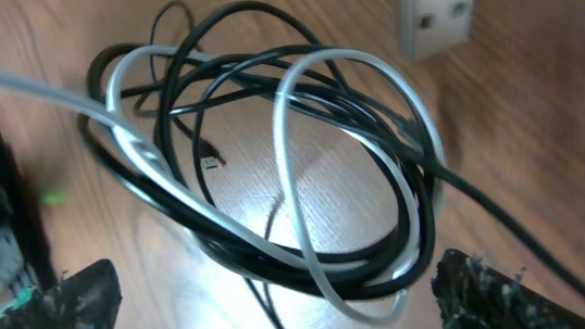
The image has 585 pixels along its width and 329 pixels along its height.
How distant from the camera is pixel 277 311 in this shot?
0.967 feet

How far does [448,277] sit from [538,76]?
20.4cm

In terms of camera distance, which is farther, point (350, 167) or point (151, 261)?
point (151, 261)

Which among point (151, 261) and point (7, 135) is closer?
point (151, 261)

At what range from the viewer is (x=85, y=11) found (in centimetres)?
43.5

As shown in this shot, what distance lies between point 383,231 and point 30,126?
490mm

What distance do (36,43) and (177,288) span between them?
414 millimetres

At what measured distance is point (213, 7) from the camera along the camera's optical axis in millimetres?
348

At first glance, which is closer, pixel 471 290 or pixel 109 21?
pixel 471 290

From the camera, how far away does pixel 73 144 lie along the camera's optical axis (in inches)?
16.72

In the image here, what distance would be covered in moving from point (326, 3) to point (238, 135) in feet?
0.447

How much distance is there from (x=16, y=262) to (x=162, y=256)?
0.718ft

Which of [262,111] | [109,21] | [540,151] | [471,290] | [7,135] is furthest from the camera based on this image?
[7,135]

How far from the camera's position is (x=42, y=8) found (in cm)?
47.7

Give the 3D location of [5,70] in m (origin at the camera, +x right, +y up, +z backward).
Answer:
(-0.442, 0.146, -0.508)

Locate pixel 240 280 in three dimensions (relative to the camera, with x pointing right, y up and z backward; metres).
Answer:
(-0.046, -0.104, -0.312)

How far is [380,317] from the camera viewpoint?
0.256m

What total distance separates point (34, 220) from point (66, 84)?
0.621ft

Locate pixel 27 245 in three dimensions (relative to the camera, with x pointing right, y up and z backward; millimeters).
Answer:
(-336, -104, -422)

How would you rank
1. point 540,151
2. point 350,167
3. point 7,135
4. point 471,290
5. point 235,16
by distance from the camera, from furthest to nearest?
1. point 7,135
2. point 235,16
3. point 350,167
4. point 540,151
5. point 471,290

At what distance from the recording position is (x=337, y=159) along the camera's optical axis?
0.932 feet

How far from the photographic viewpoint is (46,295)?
0.226 feet

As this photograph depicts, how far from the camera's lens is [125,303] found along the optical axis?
0.367 metres
